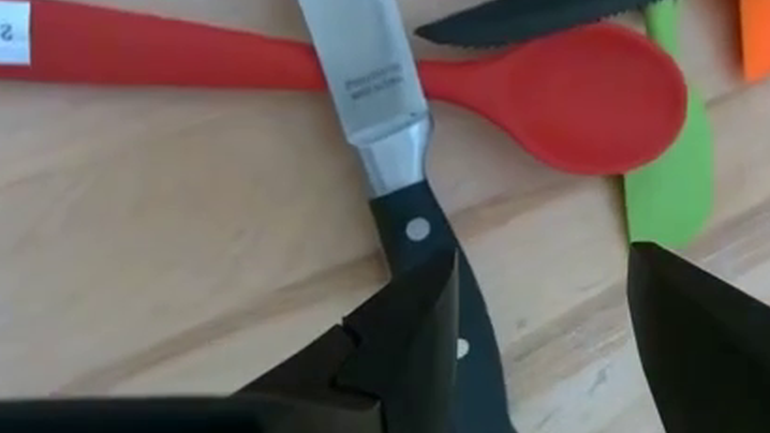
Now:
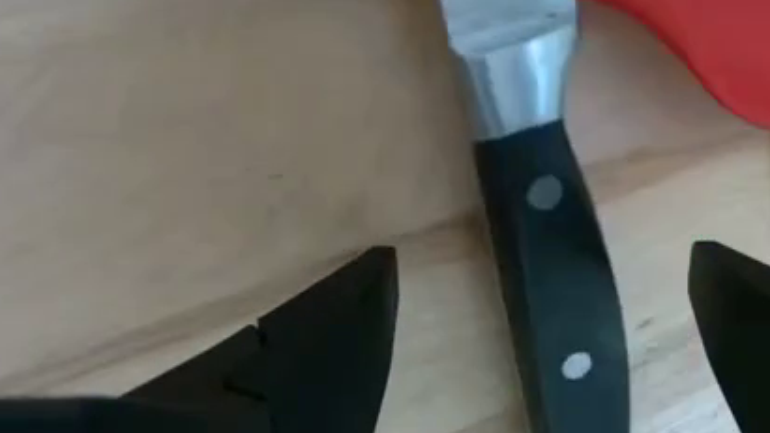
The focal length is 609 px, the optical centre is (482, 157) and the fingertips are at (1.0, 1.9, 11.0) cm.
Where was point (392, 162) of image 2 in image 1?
[316, 217]
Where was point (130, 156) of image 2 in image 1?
[136, 228]
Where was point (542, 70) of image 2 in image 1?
[408, 149]
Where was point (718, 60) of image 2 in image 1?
[533, 132]
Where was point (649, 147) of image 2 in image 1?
[503, 193]
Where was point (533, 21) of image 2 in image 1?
[399, 120]
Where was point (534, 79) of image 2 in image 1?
[404, 156]
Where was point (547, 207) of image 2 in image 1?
[420, 238]
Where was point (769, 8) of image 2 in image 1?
[563, 94]
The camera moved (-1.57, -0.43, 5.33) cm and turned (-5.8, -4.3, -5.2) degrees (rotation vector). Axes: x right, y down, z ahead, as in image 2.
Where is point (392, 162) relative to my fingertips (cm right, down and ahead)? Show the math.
Match in image 1: (316, 217)
Lens distortion: small
With the camera's turn undone = (316, 217) rotated by (5.8, 4.3, 5.2) degrees = (363, 142)
Parallax in x = 363 - 392 = -29 px
Pixels from centre = 363 - 482 = -119 px
Depth = (focal length * move right - pixels from centre * move ahead) / parallax = (609 * (-1.57) - (-119) * 5.33) / (-29) = (-956.13 - (-634.27)) / (-29) = -321.86 / (-29) = 11.1 cm
Right of the camera = (x - centre x) * depth / focal length = (392 - 482) * 11.1 / 609 = -1.6 cm
Down from the camera = (y - centre y) * depth / focal length = (162 - 157) * 11.1 / 609 = 0.1 cm
Offset = (right, down, depth) - fingertips = (-1.6, 0.1, 11.1) - (1.0, 1.9, 11.0) = (-2.6, -1.8, 0.1) cm
If I closed now, would that point be between the fingertips? maybe
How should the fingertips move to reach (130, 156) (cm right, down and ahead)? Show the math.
Match in image 1: (136, 228)
Lens distortion: small
With the camera's turn undone = (136, 228) rotated by (5.8, 4.3, 5.2) degrees = (193, 136)
Parallax in x = 193 - 130 = 63 px
Pixels from centre = 193 - 482 = -289 px
Depth = (focal length * move right - pixels from centre * move ahead) / parallax = (609 * (-1.57) - (-289) * 5.33) / 63 = (-956.13 - (-1540.37)) / 63 = 584.24 / 63 = 9.3 cm
Right of the camera = (x - centre x) * depth / focal length = (130 - 482) * 9.3 / 609 = -5.4 cm
Down from the camera = (y - centre y) * depth / focal length = (156 - 157) * 9.3 / 609 = 0.0 cm
Offset = (right, down, depth) - fingertips = (-5.4, 0.0, 9.3) - (1.0, 1.9, 11.0) = (-6.4, -1.9, -1.7) cm
If I closed now, would that point be between the fingertips? no
